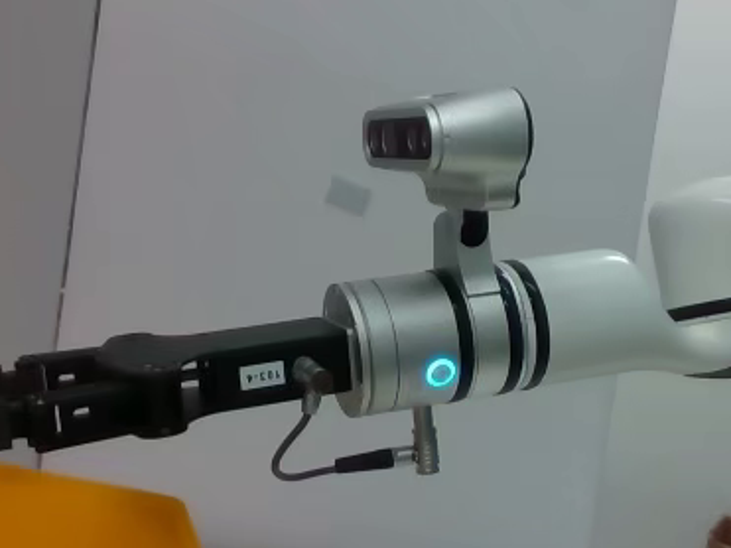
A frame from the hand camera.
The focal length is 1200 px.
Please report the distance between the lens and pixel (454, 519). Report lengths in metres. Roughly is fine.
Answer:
0.83 m
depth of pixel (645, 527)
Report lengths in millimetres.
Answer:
2615 mm
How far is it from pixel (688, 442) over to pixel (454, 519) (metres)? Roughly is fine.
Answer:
1.89 m
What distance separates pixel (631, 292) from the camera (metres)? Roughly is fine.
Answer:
0.56 m
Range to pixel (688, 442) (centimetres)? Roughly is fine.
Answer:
259 cm
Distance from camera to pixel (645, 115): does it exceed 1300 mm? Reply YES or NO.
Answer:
NO
